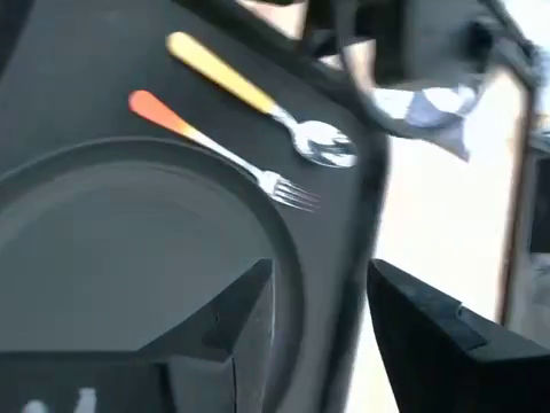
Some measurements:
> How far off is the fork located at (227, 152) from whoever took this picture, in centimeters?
30.5 cm
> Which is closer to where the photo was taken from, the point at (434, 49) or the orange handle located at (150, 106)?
The point at (434, 49)
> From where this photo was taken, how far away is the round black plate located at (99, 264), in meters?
0.246 m
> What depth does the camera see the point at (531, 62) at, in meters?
0.618 m
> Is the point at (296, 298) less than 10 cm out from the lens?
Nope
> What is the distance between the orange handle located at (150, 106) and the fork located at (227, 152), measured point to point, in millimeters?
67 mm
